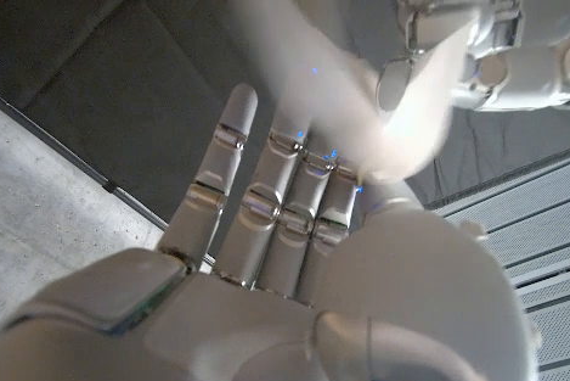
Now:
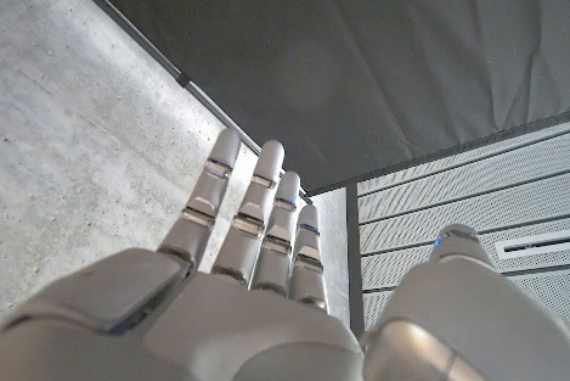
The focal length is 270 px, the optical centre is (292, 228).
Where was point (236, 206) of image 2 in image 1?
hidden
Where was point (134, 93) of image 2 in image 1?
[55, 200]
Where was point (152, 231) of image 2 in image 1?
hidden
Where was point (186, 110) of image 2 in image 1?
[113, 211]
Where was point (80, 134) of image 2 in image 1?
out of view
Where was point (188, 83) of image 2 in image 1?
[116, 189]
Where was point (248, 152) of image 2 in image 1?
hidden
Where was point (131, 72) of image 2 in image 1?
[55, 181]
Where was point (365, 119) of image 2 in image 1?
hidden
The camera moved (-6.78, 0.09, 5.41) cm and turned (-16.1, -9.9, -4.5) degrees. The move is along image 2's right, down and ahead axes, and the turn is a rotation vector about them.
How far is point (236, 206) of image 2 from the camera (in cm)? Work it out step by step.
Match in image 1: hidden, so can't triangulate
Depth by eye ≈ 85.9 cm
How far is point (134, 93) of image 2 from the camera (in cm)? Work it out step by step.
Match in image 1: (55, 200)
Lens distortion: small, but non-square pixels can throw off triangulation
Depth by eye ≈ 63.7 cm
